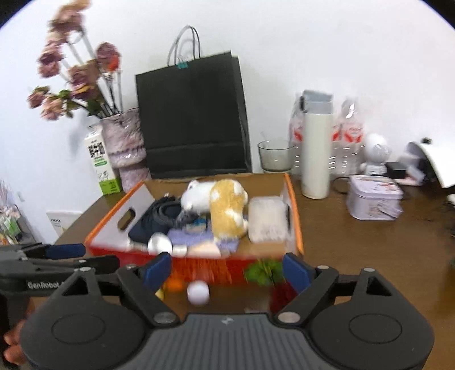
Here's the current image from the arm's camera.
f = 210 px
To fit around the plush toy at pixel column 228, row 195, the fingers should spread 52 millimeters.
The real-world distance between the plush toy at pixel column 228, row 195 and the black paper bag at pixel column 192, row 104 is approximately 228 millimeters.
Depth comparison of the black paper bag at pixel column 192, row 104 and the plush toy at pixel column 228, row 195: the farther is the black paper bag.
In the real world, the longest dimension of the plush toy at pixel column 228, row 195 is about 95 millimeters.
